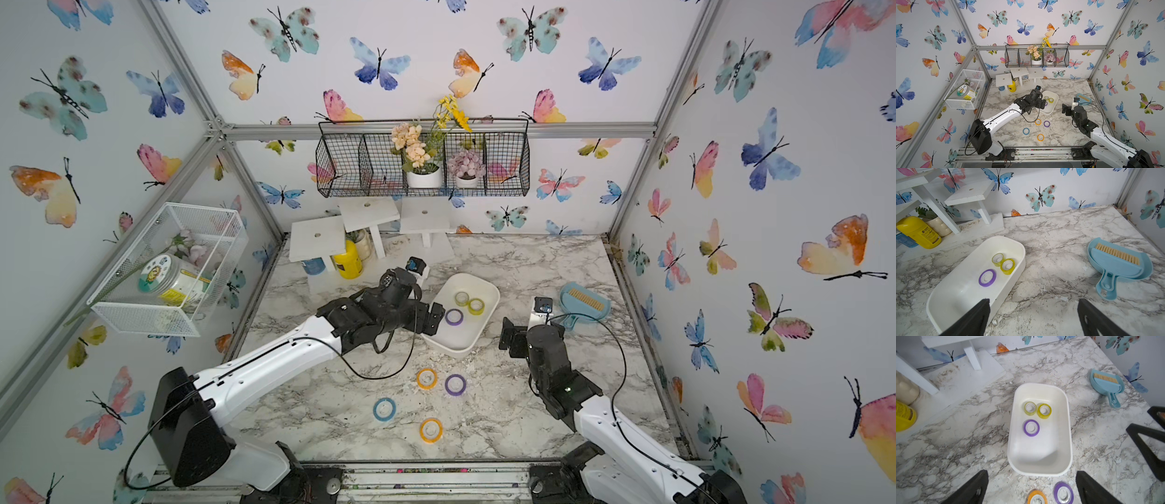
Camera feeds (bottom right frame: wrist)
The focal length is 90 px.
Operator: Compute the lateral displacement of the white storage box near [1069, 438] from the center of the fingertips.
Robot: Right: 9.8 centimeters.
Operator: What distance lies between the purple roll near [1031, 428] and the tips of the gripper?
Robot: 21.1 centimeters.
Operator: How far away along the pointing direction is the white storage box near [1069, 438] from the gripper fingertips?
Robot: 13.5 centimeters.
